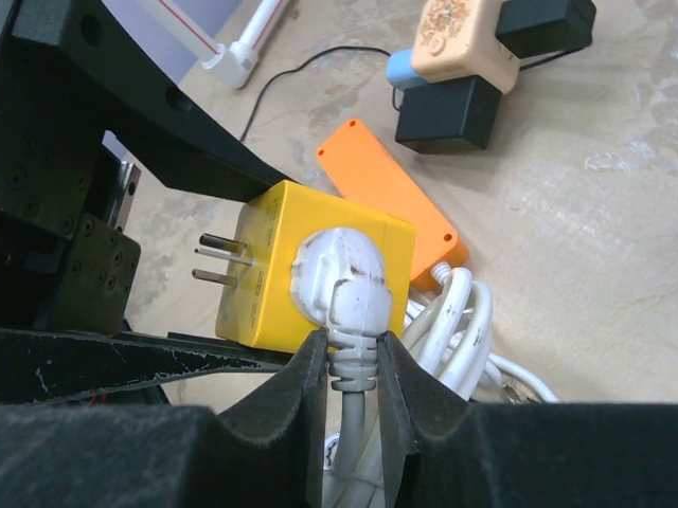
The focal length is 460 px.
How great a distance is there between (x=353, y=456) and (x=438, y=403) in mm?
61

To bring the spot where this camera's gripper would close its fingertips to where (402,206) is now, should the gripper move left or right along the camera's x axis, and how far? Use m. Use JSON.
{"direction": "right", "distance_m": 0.040}

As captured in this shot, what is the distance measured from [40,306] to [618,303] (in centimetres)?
28.4

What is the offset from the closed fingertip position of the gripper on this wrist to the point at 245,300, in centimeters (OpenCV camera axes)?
(-3.9, -1.1, 2.1)

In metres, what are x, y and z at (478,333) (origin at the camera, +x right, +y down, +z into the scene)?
(0.051, 0.029, 0.165)

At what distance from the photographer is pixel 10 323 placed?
0.14 m

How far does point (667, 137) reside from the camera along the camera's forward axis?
0.28 metres

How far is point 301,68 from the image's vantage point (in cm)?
50.5

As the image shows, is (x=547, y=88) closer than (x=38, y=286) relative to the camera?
No

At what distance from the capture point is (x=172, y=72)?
644 mm

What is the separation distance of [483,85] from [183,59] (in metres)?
0.48

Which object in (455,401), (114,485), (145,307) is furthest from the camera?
(145,307)

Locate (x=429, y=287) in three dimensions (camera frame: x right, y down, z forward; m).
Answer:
(0.061, 0.023, 0.309)

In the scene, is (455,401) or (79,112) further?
(79,112)

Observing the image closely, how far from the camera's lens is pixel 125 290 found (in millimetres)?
188

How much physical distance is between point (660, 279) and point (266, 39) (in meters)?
0.49

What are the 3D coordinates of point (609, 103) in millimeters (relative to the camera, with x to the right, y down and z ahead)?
(186, -104, 307)

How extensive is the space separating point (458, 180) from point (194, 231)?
0.29 metres

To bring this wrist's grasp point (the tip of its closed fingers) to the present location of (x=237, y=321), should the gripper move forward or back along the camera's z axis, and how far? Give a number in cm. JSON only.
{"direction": "forward", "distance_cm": 2.5}

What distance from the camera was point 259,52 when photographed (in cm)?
55.9

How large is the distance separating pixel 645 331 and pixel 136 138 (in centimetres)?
27.2

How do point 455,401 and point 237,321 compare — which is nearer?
point 455,401

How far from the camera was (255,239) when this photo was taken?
176mm

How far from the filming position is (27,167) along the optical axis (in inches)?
5.00

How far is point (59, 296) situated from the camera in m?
0.15

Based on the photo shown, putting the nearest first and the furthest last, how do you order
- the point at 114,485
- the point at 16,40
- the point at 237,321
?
the point at 114,485 < the point at 16,40 < the point at 237,321

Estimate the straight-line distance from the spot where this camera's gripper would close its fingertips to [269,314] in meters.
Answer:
0.03
